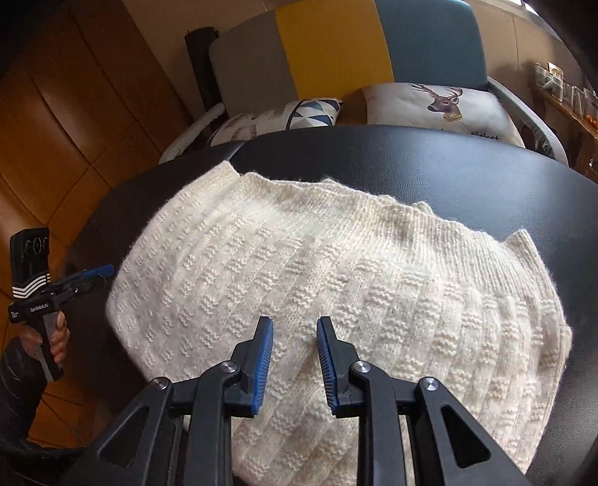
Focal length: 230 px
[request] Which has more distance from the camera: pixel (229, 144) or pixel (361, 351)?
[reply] Pixel (229, 144) is the more distant one.
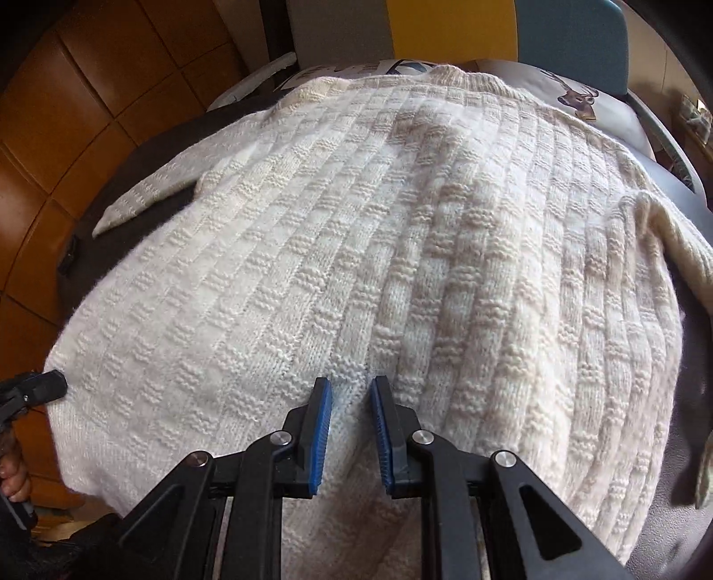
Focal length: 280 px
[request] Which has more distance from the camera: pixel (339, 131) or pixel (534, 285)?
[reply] Pixel (339, 131) is the more distant one.
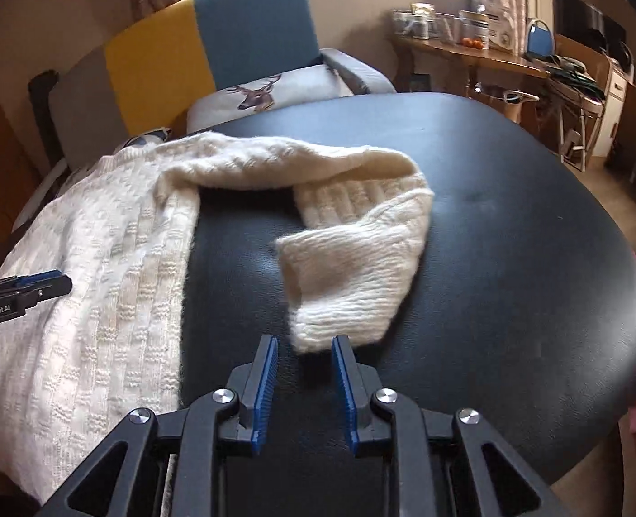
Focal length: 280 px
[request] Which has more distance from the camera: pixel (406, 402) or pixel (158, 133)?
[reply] Pixel (158, 133) is the more distant one.
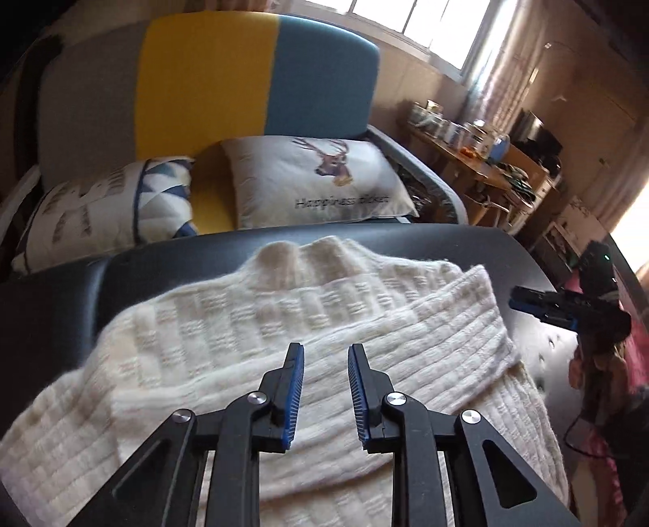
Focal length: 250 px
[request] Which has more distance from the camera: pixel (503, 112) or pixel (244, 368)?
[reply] Pixel (503, 112) is the more distant one.
